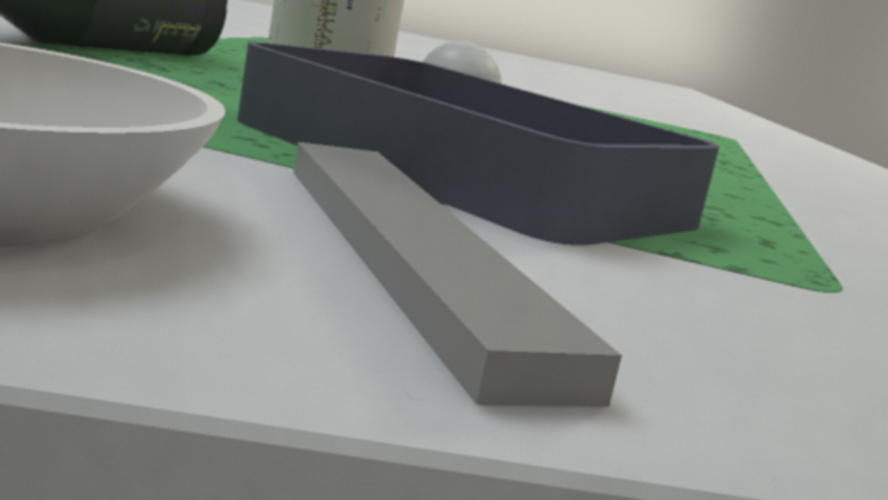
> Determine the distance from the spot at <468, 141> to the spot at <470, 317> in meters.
0.13 metres
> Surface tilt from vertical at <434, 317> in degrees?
0 degrees
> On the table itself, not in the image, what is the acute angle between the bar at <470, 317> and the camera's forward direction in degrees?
23 degrees
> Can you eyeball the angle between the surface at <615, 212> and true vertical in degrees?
0 degrees
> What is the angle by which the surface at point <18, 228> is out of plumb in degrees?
44 degrees
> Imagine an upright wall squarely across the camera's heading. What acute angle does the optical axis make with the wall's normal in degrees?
15 degrees
